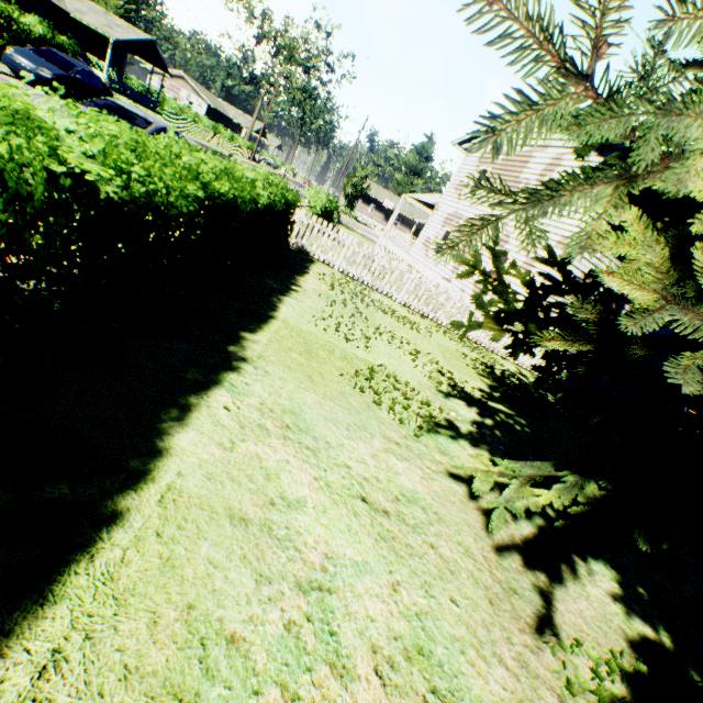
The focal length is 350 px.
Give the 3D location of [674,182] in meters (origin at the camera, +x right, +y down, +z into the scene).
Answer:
(1.83, -0.95, 1.99)

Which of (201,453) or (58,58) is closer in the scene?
(201,453)

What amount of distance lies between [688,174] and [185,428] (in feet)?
12.7

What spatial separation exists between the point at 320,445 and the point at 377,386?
2.17 metres

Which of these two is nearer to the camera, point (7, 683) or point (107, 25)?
point (7, 683)

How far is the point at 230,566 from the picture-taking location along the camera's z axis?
2.25 metres

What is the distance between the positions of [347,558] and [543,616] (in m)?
1.99

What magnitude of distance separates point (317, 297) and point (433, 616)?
683 centimetres

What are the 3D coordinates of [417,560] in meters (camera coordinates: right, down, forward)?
(0.57, 1.80, 3.03)

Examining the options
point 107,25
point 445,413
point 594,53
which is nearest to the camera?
point 594,53

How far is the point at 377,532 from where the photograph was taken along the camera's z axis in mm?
3080

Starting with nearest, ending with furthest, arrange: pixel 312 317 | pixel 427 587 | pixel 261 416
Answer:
pixel 427 587
pixel 261 416
pixel 312 317

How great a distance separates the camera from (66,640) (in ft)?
5.33

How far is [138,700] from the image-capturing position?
5.17ft

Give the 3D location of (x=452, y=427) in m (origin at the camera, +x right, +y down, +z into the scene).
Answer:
(1.64, 1.24, 5.73)

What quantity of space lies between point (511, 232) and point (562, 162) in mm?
3210

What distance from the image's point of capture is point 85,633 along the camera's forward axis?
167 centimetres

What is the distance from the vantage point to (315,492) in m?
3.13

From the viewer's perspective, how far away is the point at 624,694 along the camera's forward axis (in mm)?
2873

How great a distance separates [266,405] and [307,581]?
1.86 metres

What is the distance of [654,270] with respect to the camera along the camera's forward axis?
2158 mm

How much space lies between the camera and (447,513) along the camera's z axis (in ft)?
12.4

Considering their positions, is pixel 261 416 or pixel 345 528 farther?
pixel 261 416
